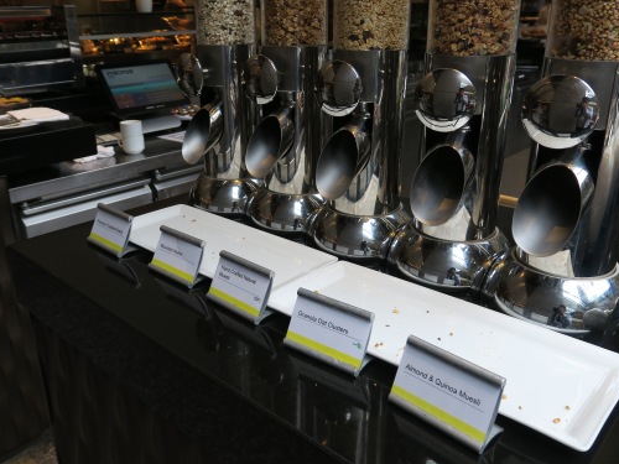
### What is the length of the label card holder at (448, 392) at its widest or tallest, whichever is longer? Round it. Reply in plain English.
Lengthwise, the label card holder at (448, 392) comes in at around 13 centimeters.

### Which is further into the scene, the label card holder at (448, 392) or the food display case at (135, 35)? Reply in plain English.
When the label card holder at (448, 392) and the food display case at (135, 35) are compared by camera distance, the farther is the food display case.

